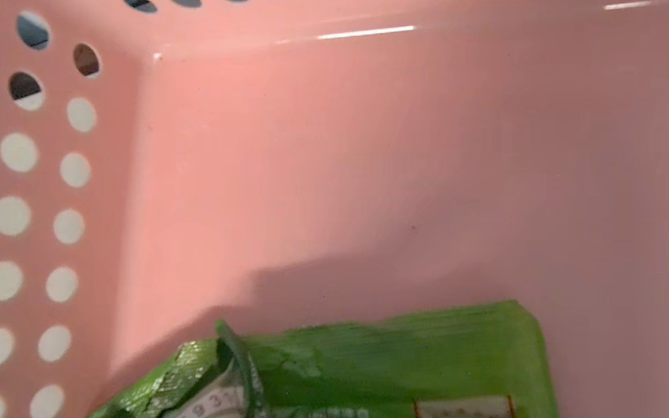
Along the camera's viewing axis, the spot at (661, 155) is 105 millimeters out.
The camera is separated from the spot at (310, 228) by 130 millimeters.
Relative to the camera, the spot at (41, 341) sits at a depth of 128 millimeters.
